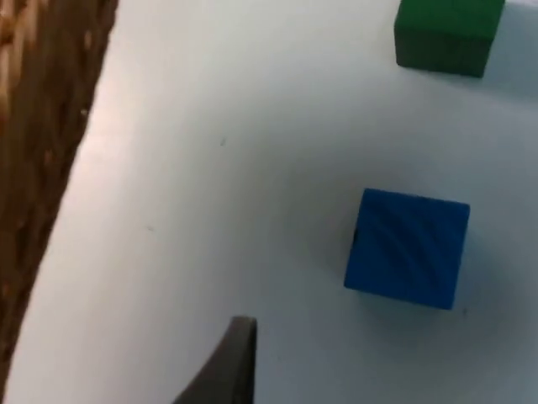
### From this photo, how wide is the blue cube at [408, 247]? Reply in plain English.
4.8 cm, roughly.

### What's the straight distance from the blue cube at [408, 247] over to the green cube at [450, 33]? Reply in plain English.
11.0 cm or so.

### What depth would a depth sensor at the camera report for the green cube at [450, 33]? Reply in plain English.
Estimated at 25.6 cm.

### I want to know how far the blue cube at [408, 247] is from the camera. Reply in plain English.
I'd estimate 23.7 cm.

